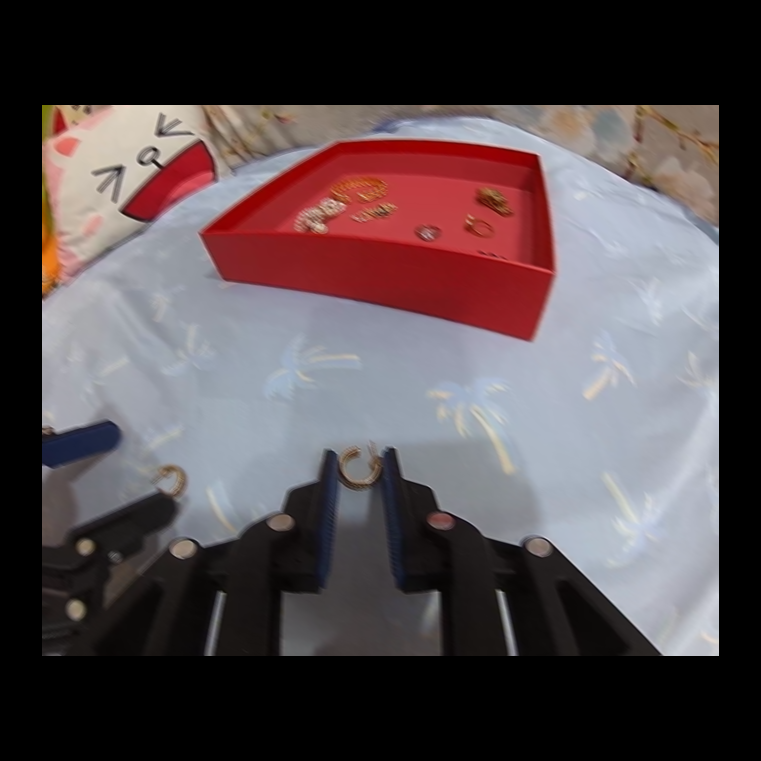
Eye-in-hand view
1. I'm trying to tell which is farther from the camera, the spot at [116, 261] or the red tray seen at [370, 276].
The spot at [116, 261] is farther.
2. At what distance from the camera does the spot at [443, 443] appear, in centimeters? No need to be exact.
Somewhere near 14 cm.
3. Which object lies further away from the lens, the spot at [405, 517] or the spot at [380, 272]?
Looks like the spot at [380, 272].
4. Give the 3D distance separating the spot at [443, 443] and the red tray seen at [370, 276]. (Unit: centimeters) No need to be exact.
The distance is about 10 cm.
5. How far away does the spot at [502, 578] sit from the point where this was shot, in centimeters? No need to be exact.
About 6 cm from the camera.
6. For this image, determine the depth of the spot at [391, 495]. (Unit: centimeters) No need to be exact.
Close to 9 cm.
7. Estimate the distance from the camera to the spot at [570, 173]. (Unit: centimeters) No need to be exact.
Estimated at 27 cm.
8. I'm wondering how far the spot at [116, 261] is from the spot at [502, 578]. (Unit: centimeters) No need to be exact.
It's about 53 cm.
